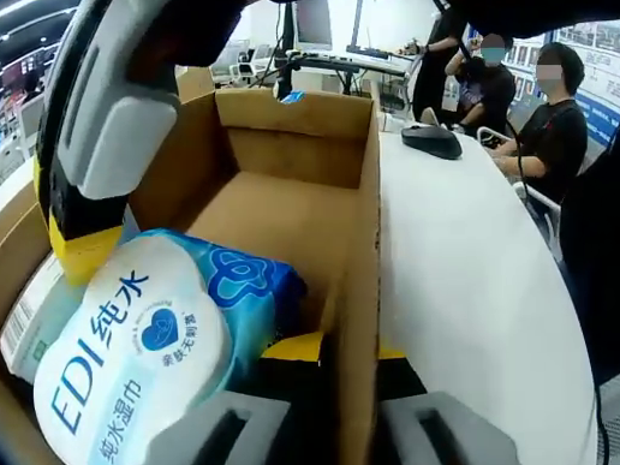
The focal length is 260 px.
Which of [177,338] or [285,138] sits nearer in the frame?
[177,338]

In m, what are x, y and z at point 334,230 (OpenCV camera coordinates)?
(0.019, -0.002, 0.198)

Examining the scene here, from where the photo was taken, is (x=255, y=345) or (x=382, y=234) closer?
(x=255, y=345)

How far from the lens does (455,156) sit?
0.322 m

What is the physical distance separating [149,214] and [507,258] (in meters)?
0.303

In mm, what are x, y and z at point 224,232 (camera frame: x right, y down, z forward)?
(-67, 0, 190)

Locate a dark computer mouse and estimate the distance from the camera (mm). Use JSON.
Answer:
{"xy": [430, 141], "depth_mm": 322}

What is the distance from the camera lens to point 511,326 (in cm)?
13.0

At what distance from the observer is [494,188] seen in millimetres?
273

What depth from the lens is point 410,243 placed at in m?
0.192

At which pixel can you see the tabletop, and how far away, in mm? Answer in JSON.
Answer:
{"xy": [470, 278], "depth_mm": 165}

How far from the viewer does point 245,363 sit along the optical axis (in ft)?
0.244

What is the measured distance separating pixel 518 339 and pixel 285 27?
2.229ft

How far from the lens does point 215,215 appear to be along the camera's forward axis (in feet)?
0.672

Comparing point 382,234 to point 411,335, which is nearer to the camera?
point 411,335

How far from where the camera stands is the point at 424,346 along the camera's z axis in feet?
0.420

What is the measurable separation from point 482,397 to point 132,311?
17.7cm

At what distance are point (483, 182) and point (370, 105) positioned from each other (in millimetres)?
217

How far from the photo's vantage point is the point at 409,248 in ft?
0.617
